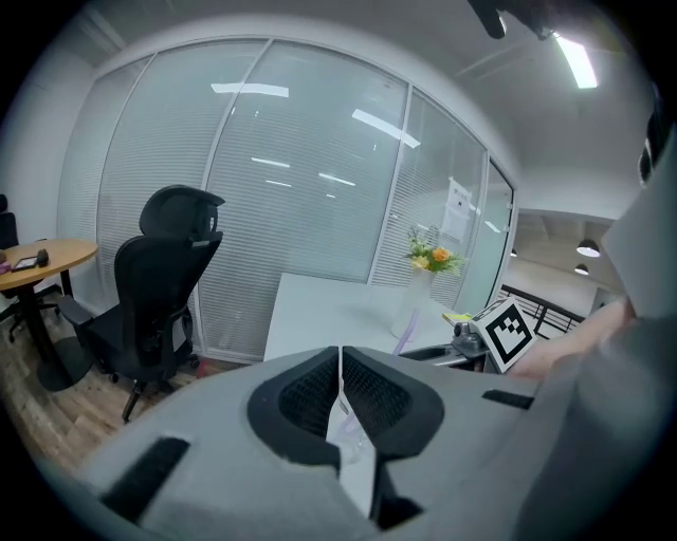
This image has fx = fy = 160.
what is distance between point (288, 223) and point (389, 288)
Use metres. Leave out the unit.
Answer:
0.768
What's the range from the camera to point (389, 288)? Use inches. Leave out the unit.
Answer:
41.4
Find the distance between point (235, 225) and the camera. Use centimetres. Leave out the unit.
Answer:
77.9
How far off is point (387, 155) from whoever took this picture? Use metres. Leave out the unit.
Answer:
0.888
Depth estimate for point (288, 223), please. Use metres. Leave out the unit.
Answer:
0.855
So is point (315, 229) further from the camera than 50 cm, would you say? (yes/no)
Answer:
Yes.
